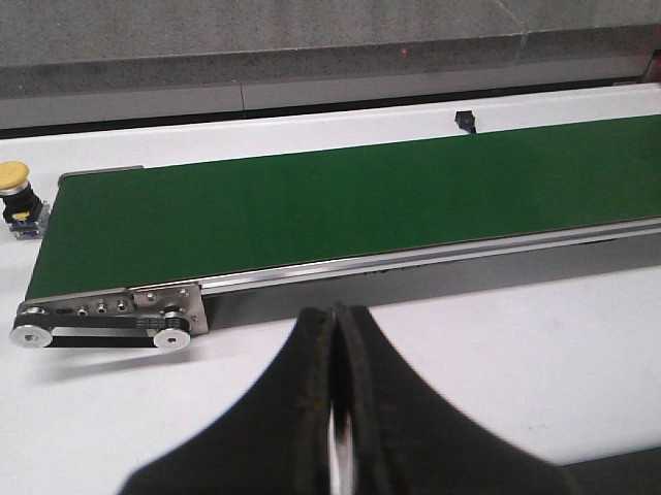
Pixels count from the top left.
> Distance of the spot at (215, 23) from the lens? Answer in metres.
That's 0.673 metres.
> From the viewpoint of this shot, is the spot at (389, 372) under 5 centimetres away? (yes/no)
No
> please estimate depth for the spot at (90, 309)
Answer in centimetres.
That's 38.9 centimetres.
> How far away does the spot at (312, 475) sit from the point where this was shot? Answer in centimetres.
Somewhere near 6.2 centimetres.
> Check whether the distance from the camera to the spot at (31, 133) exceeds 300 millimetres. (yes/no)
Yes
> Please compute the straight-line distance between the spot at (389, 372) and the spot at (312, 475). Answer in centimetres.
They're about 2.9 centimetres apart.
